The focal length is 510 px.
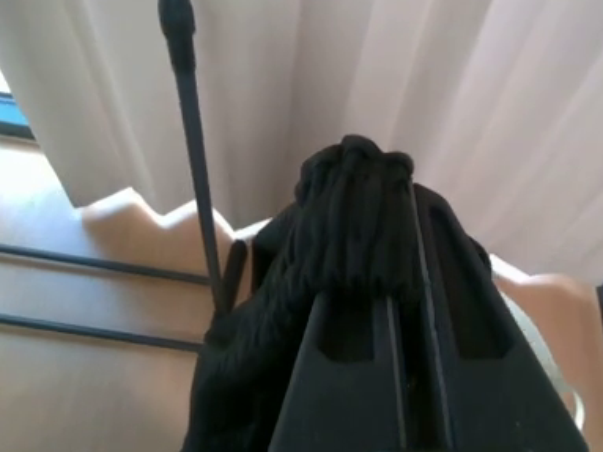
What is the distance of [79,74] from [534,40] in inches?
32.11

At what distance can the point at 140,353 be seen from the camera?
46.49 inches

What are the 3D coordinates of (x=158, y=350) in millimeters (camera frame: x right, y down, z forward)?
(-313, 276, 1185)

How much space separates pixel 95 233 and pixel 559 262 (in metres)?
1.180

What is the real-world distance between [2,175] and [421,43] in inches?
44.35

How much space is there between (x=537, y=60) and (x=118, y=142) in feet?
2.844

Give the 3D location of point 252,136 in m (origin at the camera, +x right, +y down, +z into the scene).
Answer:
(-0.093, -0.181, 1.050)

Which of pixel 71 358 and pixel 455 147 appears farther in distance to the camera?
pixel 71 358

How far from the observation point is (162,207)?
129.9cm

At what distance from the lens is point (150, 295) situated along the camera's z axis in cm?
125.1

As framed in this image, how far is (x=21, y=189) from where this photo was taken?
137.5 centimetres

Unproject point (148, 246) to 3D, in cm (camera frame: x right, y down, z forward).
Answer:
(-37.1, 5.0, 132.2)

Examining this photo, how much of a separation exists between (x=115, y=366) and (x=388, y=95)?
2.671 feet

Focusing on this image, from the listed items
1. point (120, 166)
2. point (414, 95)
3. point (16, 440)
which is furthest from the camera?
point (120, 166)

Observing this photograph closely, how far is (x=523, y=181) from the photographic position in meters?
1.025

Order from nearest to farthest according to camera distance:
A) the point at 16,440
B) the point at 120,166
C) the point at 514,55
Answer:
the point at 514,55, the point at 16,440, the point at 120,166

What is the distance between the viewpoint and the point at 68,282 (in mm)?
1254

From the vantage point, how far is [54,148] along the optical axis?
1143 mm

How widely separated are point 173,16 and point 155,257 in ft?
2.832

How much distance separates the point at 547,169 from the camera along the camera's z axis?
3.218ft

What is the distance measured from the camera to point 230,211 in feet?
4.181

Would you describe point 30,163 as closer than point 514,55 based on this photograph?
No

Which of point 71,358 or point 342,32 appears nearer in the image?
point 342,32
